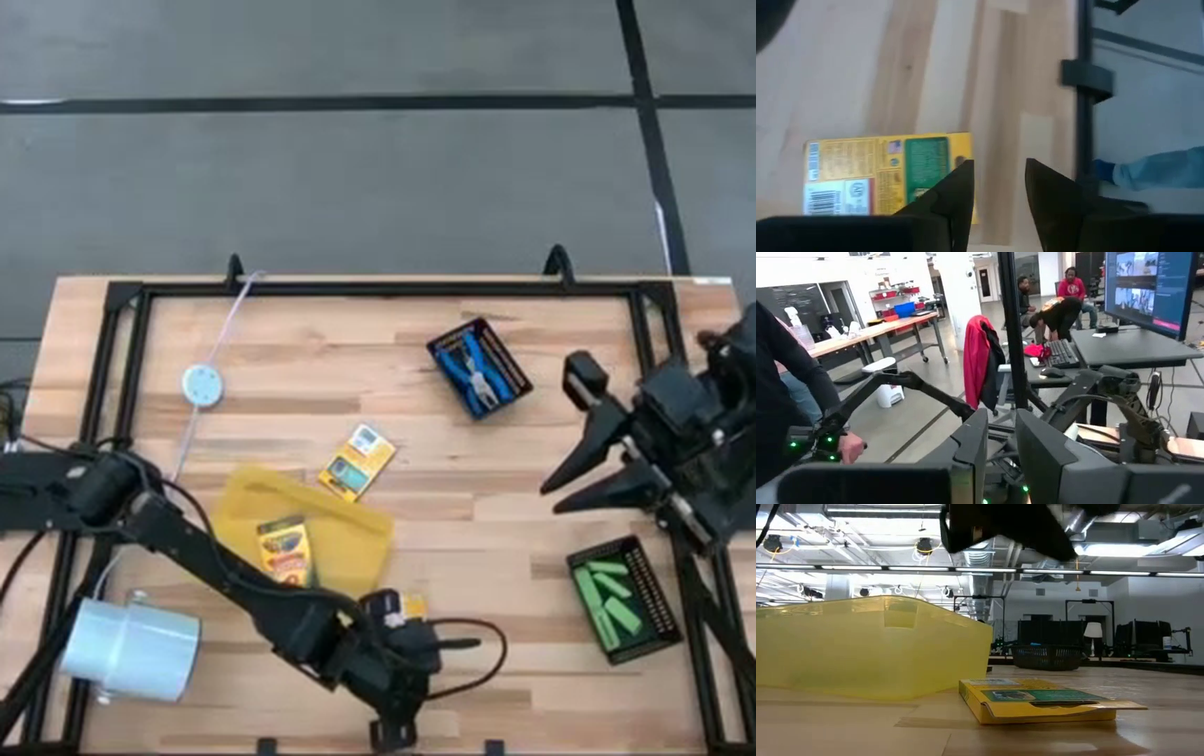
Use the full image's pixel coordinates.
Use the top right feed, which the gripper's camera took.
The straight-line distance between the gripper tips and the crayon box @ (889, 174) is 10 cm.
